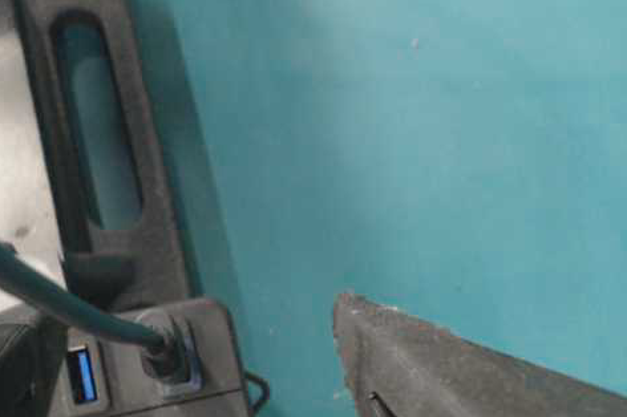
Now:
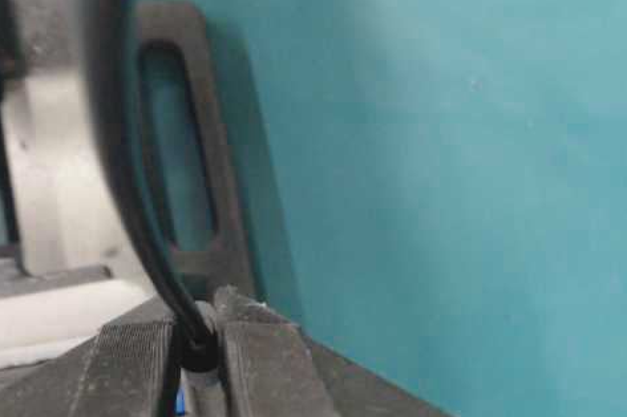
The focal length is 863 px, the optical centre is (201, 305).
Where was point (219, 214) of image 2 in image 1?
[145, 191]
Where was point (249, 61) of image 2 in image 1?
[175, 31]
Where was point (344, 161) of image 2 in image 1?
[280, 132]
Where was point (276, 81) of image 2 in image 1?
[205, 50]
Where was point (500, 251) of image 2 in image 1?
[449, 222]
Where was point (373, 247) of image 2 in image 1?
[314, 222]
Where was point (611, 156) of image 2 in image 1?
[565, 117]
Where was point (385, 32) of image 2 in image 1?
out of view
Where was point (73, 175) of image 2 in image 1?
out of view
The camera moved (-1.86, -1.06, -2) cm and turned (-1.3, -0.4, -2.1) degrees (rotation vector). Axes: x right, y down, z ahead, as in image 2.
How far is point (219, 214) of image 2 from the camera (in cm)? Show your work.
In image 1: (145, 191)
Lens distortion: small
Corrected for the turn = (145, 191) rotated by (1.3, 0.4, 2.1) degrees = (155, 169)
Disparity in x = 155 - 219 = -64 px
Pixels from centre = 155 - 201 = -46 px
Depth = (focal length · move right - pixels from centre · move ahead) / disparity = (863 · (-1.86) - (-46) · (-2)) / (-64) = (-1605.18 - 92) / (-64) = -1697.18 / (-64) = 26.5 cm
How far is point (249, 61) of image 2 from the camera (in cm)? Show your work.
In image 1: (175, 31)
Lens distortion: small
Corrected for the turn = (175, 31) rotated by (1.3, 0.4, 2.1) degrees = (191, 9)
Disparity in x = 191 - 249 = -58 px
Pixels from centre = 191 - 201 = -10 px
Depth = (focal length · move right - pixels from centre · move ahead) / disparity = (863 · (-1.86) - (-10) · (-2)) / (-58) = (-1605.18 - 20) / (-58) = -1625.18 / (-58) = 28.0 cm
